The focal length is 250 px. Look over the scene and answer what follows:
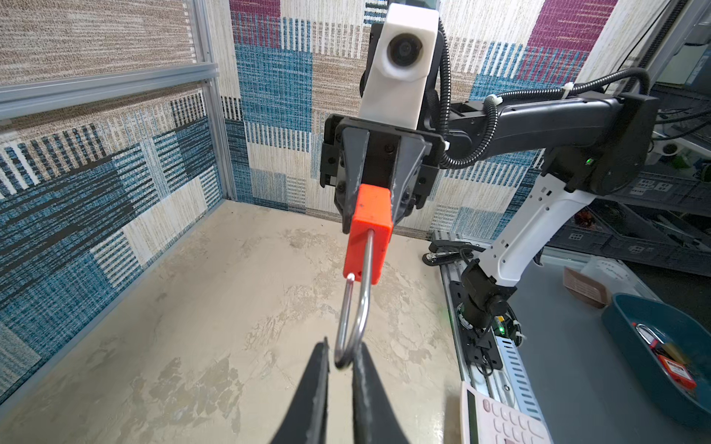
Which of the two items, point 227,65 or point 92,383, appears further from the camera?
point 227,65

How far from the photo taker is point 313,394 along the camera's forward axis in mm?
67

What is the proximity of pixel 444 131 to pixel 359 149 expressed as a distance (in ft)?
0.357

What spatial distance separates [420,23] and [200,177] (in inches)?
30.69

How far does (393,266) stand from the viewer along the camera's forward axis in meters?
0.685

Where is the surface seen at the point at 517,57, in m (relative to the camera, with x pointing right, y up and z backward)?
(0.393, 0.328, -0.556)

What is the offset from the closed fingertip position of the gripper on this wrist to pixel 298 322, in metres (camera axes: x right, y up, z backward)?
(-0.090, -0.162, -0.434)

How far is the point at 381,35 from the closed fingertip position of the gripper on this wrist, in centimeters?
16.2

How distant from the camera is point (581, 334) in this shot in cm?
56.7

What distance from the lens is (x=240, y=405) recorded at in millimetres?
404

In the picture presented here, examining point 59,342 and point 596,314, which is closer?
point 59,342

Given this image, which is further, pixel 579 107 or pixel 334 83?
pixel 334 83

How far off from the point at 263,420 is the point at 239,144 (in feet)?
2.267

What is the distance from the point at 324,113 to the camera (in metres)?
0.699

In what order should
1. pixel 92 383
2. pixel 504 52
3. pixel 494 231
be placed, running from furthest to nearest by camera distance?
pixel 494 231
pixel 504 52
pixel 92 383

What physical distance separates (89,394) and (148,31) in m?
0.642

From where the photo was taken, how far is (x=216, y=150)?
0.802 meters

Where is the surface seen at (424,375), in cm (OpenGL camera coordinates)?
(15.7, -28.3, -46.8)

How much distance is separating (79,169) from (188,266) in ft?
0.897

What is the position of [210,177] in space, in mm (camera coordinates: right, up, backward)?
(-422, 113, -807)

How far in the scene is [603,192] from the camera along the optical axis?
0.341 metres

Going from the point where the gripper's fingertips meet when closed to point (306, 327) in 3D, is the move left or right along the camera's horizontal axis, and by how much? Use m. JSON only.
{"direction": "left", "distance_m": 0.073}

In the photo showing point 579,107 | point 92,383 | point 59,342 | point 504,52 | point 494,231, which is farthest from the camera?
point 494,231

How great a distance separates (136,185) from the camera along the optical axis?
1.849 feet

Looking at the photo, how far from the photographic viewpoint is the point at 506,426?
1.304ft

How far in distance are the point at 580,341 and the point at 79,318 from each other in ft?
3.443

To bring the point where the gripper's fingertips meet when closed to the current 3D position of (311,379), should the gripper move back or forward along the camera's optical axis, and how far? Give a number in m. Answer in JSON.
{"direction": "back", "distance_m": 0.021}
